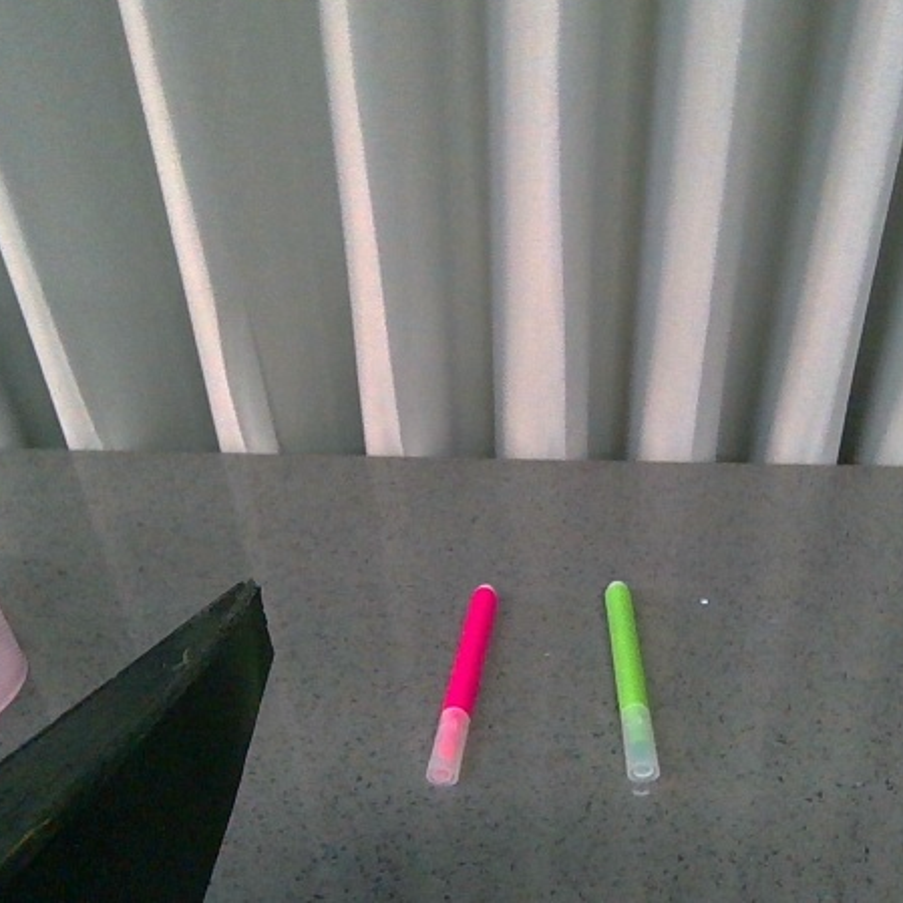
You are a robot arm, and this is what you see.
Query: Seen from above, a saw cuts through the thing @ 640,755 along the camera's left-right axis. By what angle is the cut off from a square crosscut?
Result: Roughly 6°.
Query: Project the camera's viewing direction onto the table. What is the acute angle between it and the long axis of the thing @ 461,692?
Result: Roughly 13°.
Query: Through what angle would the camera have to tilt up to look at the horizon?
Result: Roughly 29°.
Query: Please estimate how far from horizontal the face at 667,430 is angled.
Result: Roughly 86°.
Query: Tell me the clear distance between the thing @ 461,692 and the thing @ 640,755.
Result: Roughly 2.7 inches.
